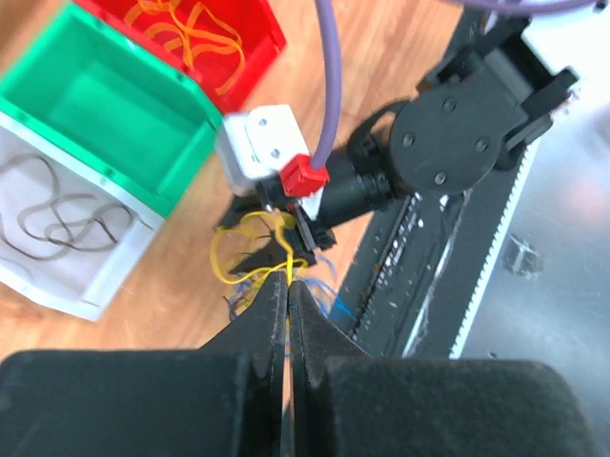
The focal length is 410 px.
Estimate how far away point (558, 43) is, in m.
0.24
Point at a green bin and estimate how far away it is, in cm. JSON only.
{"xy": [92, 92], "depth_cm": 44.8}
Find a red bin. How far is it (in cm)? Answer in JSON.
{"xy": [218, 37], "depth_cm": 47.9}
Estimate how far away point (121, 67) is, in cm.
42.9
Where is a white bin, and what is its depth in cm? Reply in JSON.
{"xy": [70, 283], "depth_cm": 42.1}
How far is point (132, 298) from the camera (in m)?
0.43
